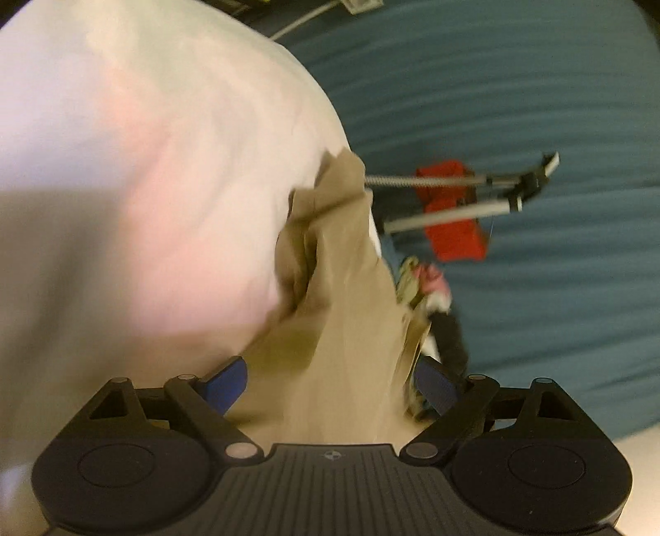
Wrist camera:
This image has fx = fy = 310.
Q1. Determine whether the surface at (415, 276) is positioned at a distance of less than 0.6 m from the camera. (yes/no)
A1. no

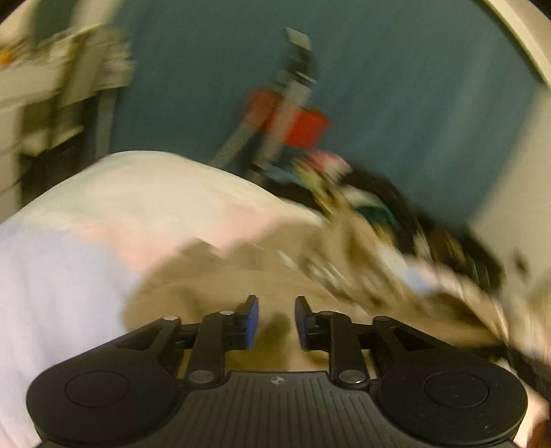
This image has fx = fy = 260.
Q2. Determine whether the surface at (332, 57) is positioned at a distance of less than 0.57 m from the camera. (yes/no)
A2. no

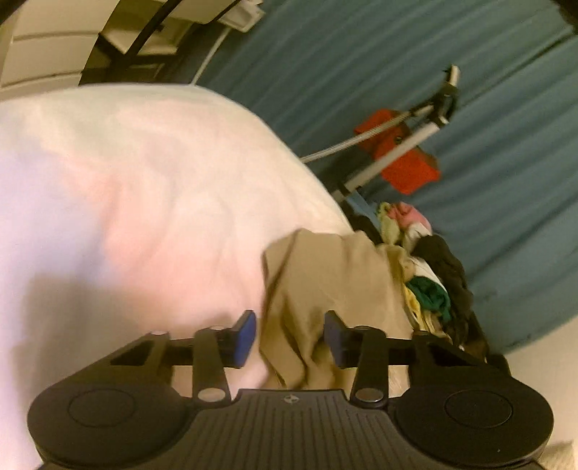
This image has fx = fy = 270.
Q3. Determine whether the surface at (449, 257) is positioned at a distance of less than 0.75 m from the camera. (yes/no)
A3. no

